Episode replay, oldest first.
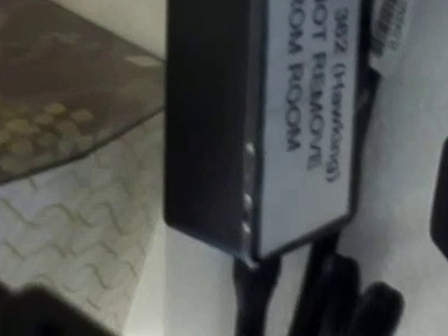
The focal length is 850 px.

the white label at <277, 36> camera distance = 0.19 m
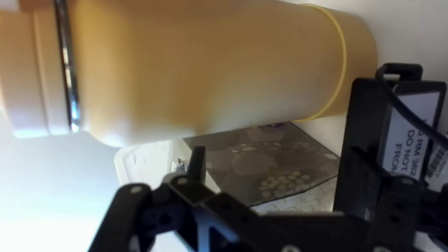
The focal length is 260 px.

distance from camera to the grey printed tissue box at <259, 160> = 0.21 m
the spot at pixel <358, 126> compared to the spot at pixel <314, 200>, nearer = the spot at pixel <358, 126>
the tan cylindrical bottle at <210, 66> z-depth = 0.12 m
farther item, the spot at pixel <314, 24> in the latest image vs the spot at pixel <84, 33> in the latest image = the spot at pixel <314, 24> in the latest image
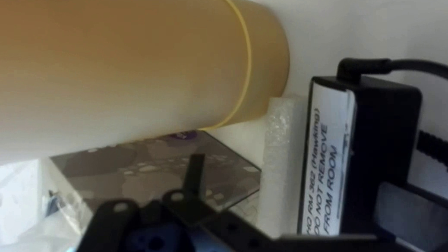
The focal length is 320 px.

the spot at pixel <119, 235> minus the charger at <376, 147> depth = -0.04 m
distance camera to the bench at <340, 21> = 0.19 m
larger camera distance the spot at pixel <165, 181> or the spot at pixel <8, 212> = the spot at pixel <8, 212>
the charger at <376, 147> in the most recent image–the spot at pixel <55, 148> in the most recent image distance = 0.13 m
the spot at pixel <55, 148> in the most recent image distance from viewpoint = 0.14 m
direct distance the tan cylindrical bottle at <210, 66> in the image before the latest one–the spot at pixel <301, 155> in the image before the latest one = 0.14 m
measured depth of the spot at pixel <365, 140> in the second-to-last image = 0.16 m
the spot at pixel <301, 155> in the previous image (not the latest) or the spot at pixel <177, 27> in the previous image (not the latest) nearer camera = the spot at pixel <177, 27> in the previous image (not the latest)
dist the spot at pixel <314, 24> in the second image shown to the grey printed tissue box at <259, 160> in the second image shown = 0.11 m
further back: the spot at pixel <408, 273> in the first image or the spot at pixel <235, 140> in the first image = the spot at pixel <408, 273> in the first image
